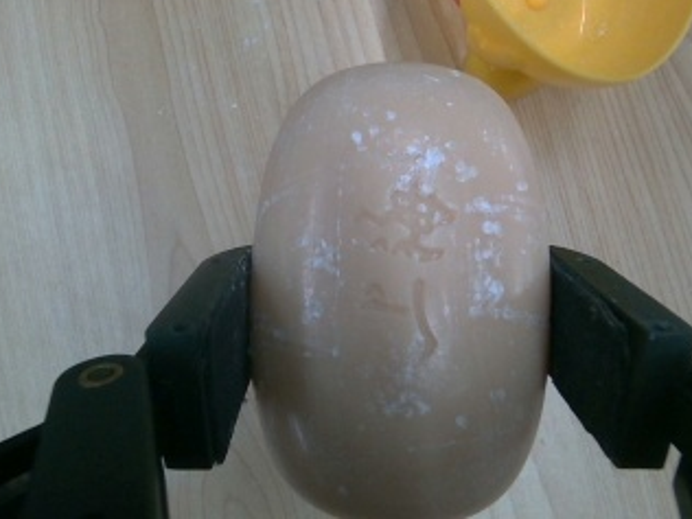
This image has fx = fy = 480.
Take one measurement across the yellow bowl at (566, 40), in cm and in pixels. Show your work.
Real span ≈ 5.9 cm
Edge pixels: (467, 44), (677, 44)
Span in the image = 677 − 467 = 210 px
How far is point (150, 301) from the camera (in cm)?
18.1
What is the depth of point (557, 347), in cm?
8.6
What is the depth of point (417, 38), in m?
0.19
